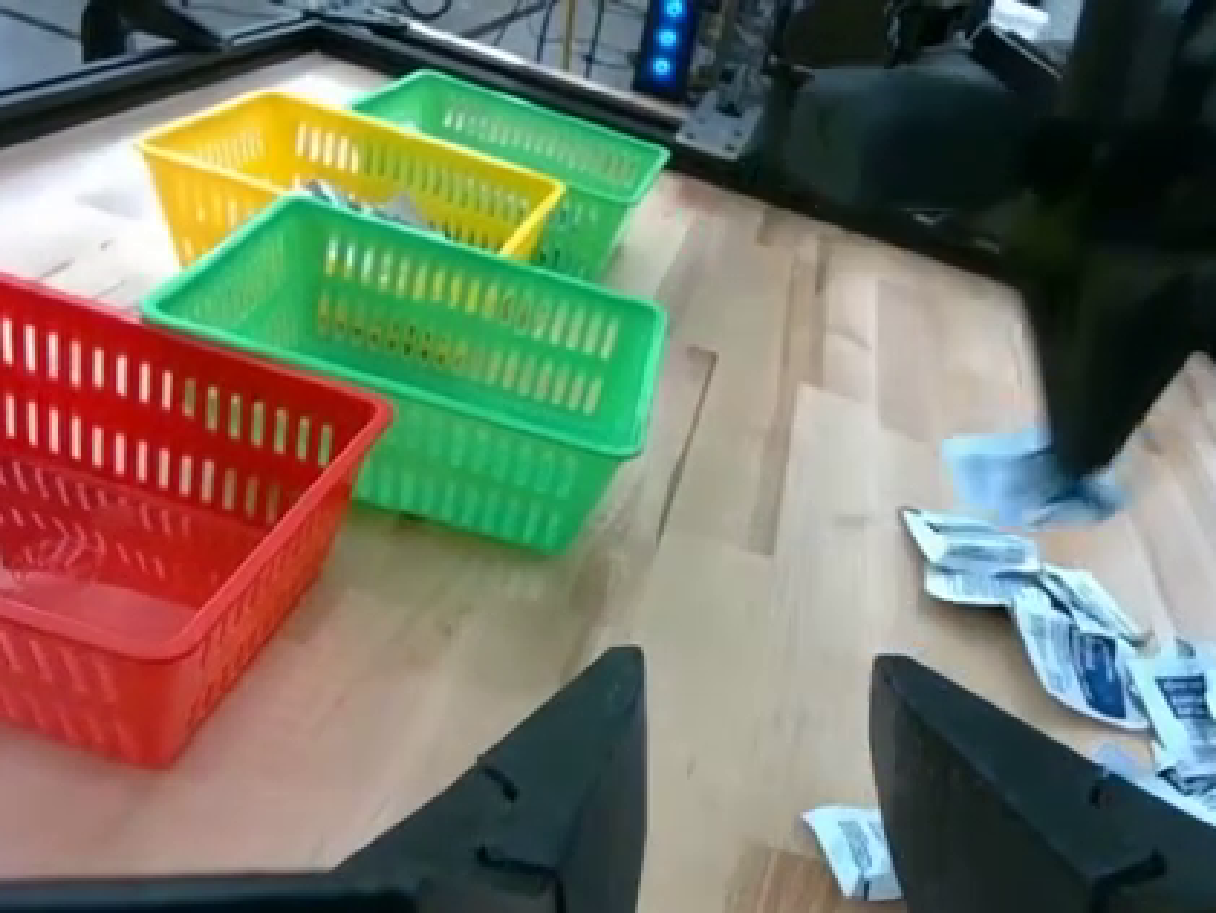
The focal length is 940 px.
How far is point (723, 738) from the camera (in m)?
0.292
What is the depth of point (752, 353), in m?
0.515
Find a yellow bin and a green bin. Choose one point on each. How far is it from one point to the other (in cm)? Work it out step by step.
Yellow bin: pixel (267, 143), depth: about 46.5 cm
Green bin: pixel (512, 356), depth: about 39.2 cm
Difference across the image: about 18.3 cm
Depth difference = 46.5 - 39.2 = 7.3 cm
Distance = sqrt(difference across the image^2 + depth difference^2) = sqrt(18.3^2 + 7.3^2) = 19.7 cm
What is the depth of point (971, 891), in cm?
7.8
